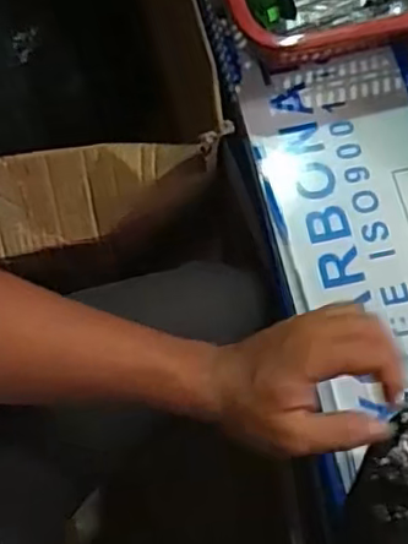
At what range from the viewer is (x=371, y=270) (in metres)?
0.664

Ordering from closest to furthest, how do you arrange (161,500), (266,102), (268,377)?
(268,377)
(266,102)
(161,500)

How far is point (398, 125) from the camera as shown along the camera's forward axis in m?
0.704

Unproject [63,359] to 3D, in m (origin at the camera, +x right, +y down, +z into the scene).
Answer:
(-0.083, 0.051, 0.447)

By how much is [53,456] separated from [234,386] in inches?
25.60

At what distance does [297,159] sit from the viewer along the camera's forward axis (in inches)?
27.30

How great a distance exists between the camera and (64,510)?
3.425 feet

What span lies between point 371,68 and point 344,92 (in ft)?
0.137

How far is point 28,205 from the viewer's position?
727mm

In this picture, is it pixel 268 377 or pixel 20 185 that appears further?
pixel 20 185

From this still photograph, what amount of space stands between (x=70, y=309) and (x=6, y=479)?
0.660 meters

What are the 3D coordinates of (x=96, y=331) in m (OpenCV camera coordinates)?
(-0.064, 0.035, 0.453)

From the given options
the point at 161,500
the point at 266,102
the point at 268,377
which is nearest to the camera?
the point at 268,377

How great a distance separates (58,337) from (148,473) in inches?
25.14

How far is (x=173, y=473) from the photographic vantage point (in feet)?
3.415

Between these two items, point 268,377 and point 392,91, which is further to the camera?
point 392,91

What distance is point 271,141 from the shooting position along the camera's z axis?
2.298ft

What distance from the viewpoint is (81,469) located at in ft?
3.385

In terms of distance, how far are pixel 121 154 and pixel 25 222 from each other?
0.115m

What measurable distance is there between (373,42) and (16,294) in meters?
0.473

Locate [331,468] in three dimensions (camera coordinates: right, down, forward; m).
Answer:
(0.102, 0.156, 0.606)

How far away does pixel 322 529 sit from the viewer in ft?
2.037
